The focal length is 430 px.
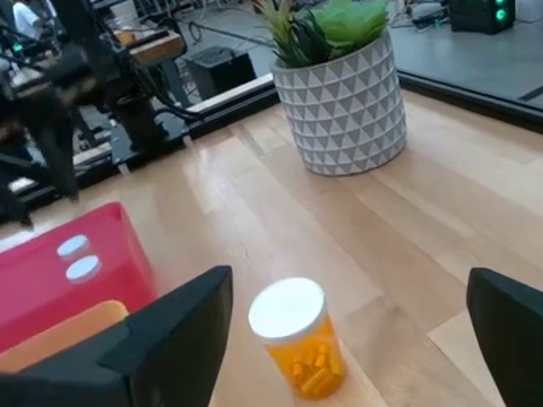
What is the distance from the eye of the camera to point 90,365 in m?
0.061

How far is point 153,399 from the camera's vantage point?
65mm

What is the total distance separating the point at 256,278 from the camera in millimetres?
376

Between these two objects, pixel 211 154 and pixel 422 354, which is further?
pixel 211 154

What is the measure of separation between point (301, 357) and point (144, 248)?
29.7cm

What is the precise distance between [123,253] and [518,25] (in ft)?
14.127

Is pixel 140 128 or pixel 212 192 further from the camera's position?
pixel 140 128

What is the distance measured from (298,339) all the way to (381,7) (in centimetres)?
34.7

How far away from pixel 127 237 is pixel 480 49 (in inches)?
148.39

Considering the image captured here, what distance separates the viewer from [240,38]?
4069 millimetres

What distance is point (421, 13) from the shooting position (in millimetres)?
4379

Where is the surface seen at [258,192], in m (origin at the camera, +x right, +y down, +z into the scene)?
(-0.013, -0.012, 0.509)

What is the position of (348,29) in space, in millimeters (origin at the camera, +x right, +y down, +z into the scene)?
(77, -171, 416)

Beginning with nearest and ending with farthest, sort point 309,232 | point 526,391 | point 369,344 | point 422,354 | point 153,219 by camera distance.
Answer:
point 526,391 → point 422,354 → point 369,344 → point 309,232 → point 153,219

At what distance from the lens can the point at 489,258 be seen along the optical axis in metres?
0.302

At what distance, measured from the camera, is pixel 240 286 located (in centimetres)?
37.5

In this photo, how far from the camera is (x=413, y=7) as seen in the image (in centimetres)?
454.4

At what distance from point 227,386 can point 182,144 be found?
51.3 cm

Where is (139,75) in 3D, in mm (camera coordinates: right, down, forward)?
(-192, -187, 648)

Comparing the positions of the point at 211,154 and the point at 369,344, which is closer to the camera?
the point at 369,344

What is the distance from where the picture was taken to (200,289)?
0.091 meters

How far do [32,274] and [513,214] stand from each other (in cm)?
41.6

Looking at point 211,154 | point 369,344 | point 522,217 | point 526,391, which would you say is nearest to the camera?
point 526,391
